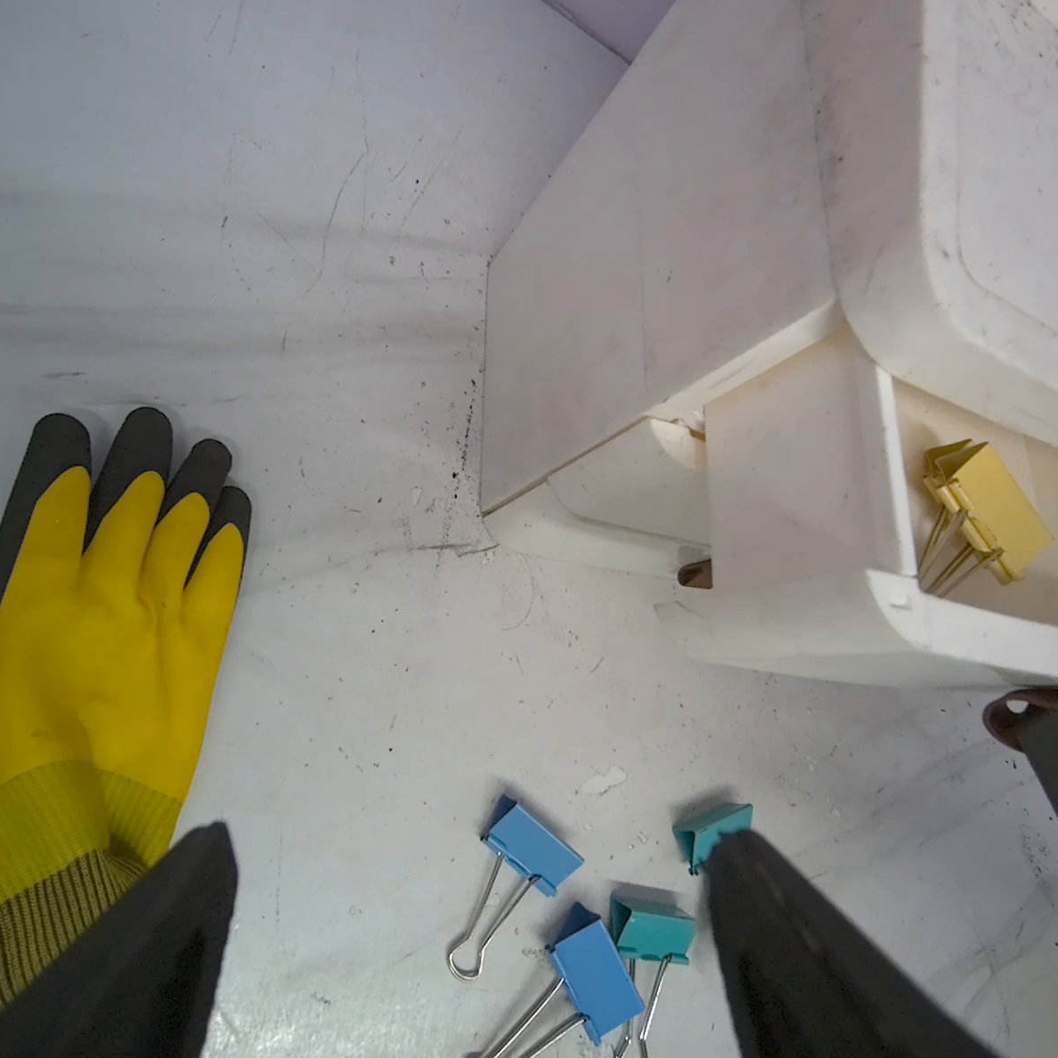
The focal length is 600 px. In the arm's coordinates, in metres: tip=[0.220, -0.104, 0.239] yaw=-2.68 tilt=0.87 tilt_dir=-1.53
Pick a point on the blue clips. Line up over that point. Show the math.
Blue clips: pixel (533, 849)
Going straight down, the gripper lands at: (280, 768)
Error right in the picture ≈ 0.132 m
Error up in the picture ≈ -0.041 m
Picture right, in the arm's axes = (cos(yaw), sin(yaw)) = (cos(-2.68), sin(-2.68)) = (-0.895, -0.445)
Picture up, in the arm's axes = (-sin(yaw), cos(yaw)) = (0.445, -0.895)
Move = error right × picture right + error up × picture up = 0.132 × (-0.895, -0.445) + (-0.041) × (0.445, -0.895) = (-0.136, -0.022) m
Goal = tip + move = (0.220, -0.104) + (-0.136, -0.022) = (0.084, -0.126) m
Distance to move = √((-0.136)² + (-0.022)²) = 0.138 m
Lined up already (within 0.02 m)? 0.138 ≥ 0.02, so no
